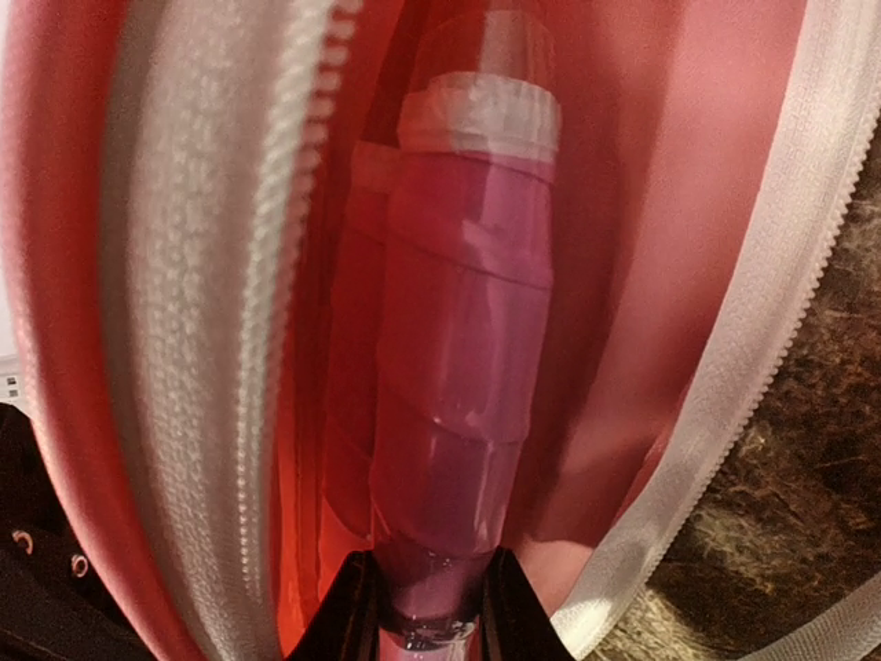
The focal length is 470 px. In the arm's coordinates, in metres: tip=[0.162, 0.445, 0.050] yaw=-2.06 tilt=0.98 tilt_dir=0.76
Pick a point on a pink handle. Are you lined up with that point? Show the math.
Pink handle: pixel (454, 415)
Where the gripper would land, going straight down: (505, 535)
Offset right in the image ~ 0.017 m (measured parallel to the ground, though from here the point appears left of the landing spot)
Offset up in the image ~ 0.044 m
Image right, in the arm's axes = (cos(yaw), sin(yaw)) = (cos(-2.06), sin(-2.06)) = (-0.470, -0.883)
Image up, in the arm's axes = (-sin(yaw), cos(yaw)) = (0.883, -0.470)
Move = offset right * image right + offset up * image up = 0.017 * (-0.470, -0.883) + 0.044 * (0.883, -0.470) = (0.031, -0.036) m
Goal = tip + move = (0.162, 0.445) + (0.031, -0.036) = (0.193, 0.409) m
Length of the move = sqrt(0.031**2 + (-0.036)**2) = 0.048 m
Lined up (within 0.02 m)? 0.048 >= 0.02, so no
